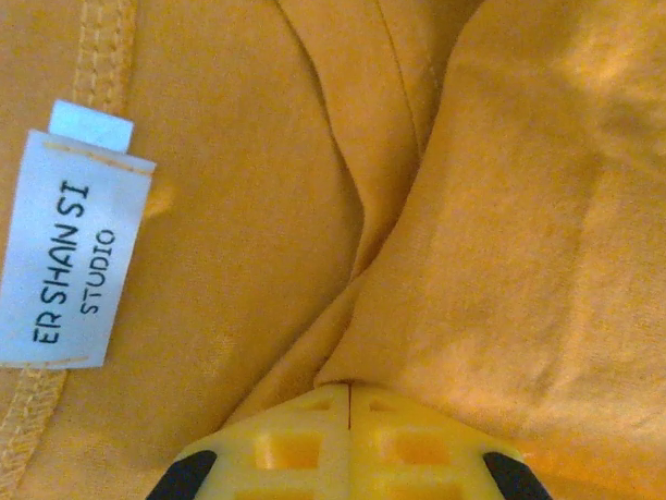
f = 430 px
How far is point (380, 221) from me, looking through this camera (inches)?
~3.2 in
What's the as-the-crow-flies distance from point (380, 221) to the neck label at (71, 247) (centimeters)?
~5.3 cm
